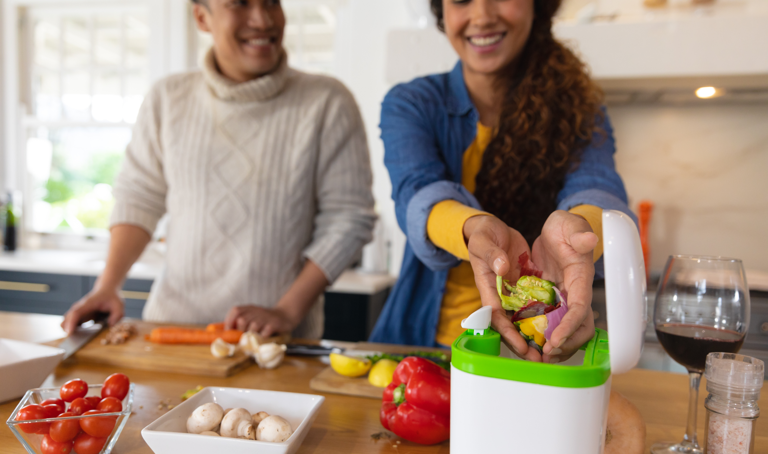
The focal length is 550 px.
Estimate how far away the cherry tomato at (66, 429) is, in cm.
63.6
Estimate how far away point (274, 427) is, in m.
0.641
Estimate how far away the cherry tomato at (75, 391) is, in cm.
72.8
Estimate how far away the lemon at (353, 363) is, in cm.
94.7
